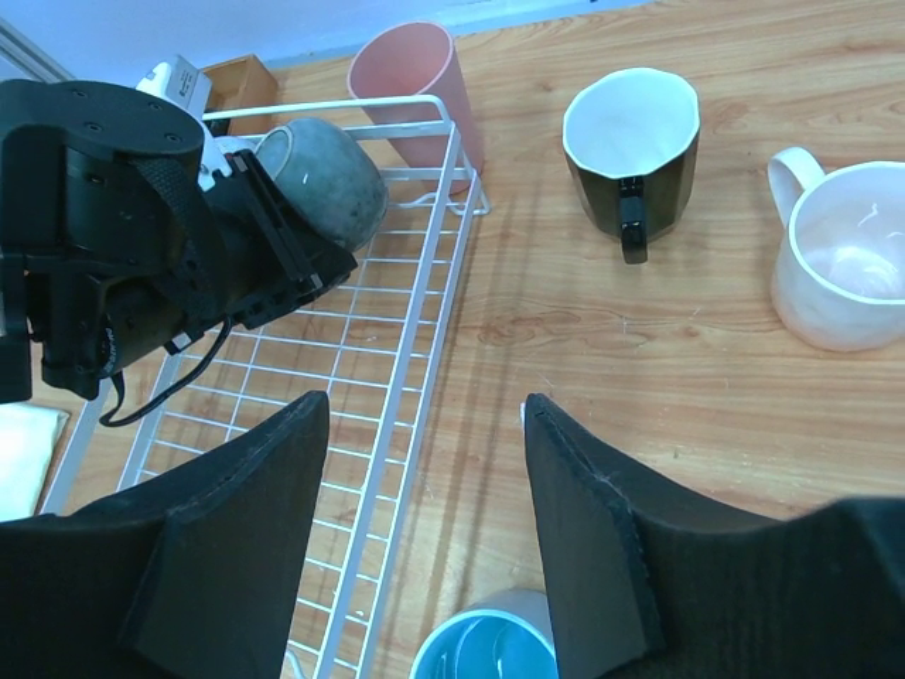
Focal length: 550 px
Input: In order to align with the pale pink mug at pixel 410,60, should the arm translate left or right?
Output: Left
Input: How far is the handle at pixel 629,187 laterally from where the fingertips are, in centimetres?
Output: Right: 11.8 centimetres
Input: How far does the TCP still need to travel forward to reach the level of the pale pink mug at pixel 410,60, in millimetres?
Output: 378 millimetres
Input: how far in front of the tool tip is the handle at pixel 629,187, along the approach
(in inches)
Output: 8.1 inches
